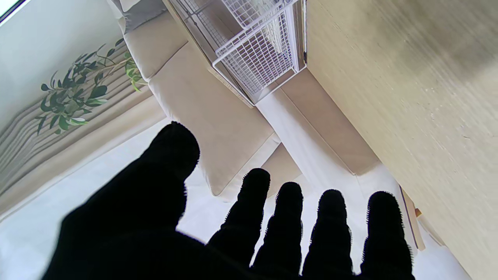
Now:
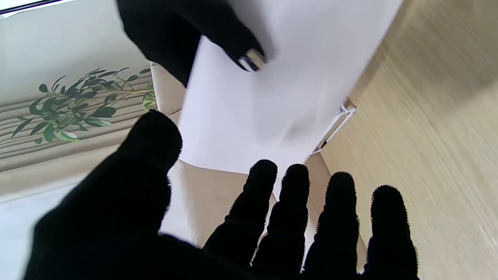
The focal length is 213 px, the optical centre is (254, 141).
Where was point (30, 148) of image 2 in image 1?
[54, 139]
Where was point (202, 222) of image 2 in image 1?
[203, 162]
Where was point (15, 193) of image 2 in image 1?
[58, 177]
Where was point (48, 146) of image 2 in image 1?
[67, 133]
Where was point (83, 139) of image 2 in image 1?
[90, 120]
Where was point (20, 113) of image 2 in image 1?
[35, 114]
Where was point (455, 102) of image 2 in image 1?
out of view
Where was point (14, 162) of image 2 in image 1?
[48, 154]
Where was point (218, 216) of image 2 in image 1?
[216, 154]
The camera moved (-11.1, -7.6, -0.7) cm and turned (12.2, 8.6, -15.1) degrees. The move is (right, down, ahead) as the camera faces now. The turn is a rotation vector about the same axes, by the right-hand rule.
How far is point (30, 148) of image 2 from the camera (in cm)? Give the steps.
Match in image 1: (54, 139)
Lens distortion: small
Without the rotation = (54, 139) rotated by (-12.2, -8.6, 15.1) degrees = (-12, 122)
Parallax in x = -12 - 30 = -42 px
Pixels from centre = -12 - 254 = -266 px
Depth = (focal length * move right - pixels from centre * move ahead) / parallax = (213 * (-11.1) - (-266) * (-0.7)) / (-42) = (-2364.3 - 186.2) / (-42) = -2550.5 / (-42) = 60.7 cm
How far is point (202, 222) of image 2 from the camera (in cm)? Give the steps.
Match in image 1: (203, 162)
Lens distortion: small
Without the rotation = (203, 162) rotated by (-12.2, -8.6, 15.1) degrees = (155, 191)
Parallax in x = 155 - 202 = -47 px
Pixels from centre = 155 - 254 = -99 px
Depth = (focal length * move right - pixels from centre * move ahead) / parallax = (213 * (-11.1) - (-99) * (-0.7)) / (-47) = (-2364.3 - 69.3) / (-47) = -2433.6 / (-47) = 51.8 cm
